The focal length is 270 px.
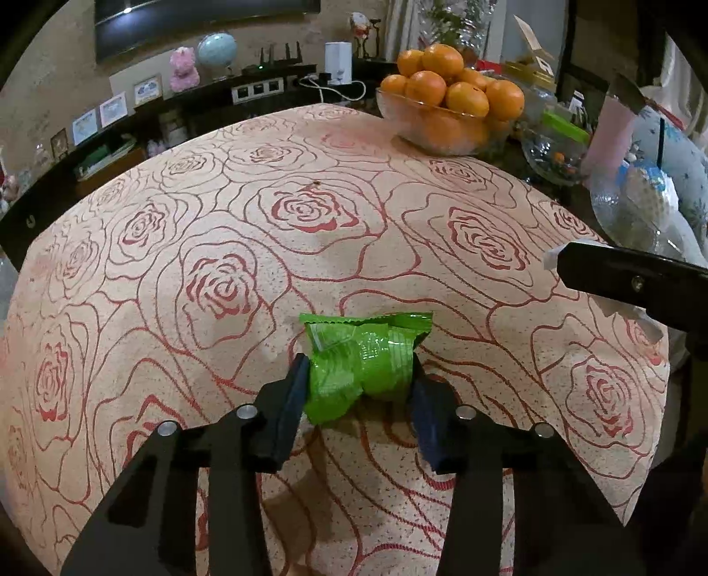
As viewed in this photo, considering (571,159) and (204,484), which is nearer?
(204,484)

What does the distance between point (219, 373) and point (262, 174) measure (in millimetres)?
208

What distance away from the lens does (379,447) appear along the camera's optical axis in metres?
0.10

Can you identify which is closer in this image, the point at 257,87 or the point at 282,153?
the point at 282,153

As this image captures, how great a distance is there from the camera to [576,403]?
11.0 cm

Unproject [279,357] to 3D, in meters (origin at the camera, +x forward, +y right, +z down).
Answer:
(0.130, -0.037, 0.031)

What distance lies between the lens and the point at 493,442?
2.44 inches

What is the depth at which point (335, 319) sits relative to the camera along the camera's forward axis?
126 millimetres

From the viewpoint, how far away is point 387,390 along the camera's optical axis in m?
0.10

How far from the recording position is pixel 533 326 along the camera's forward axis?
0.14 metres

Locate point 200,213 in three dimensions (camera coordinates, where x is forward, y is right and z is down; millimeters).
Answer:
(208, -136, -72)

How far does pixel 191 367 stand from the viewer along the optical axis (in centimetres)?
12.2

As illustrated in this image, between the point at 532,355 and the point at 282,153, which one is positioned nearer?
the point at 532,355

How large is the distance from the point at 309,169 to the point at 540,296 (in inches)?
9.37

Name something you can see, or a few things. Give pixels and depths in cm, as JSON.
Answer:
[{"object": "counter", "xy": [309, 247], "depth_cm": 18.0}, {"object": "green wrapper", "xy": [364, 359], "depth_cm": 11.0}]

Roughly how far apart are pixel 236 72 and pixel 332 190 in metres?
1.29

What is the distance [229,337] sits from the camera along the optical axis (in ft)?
0.45

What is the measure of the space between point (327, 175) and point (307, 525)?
0.874ft
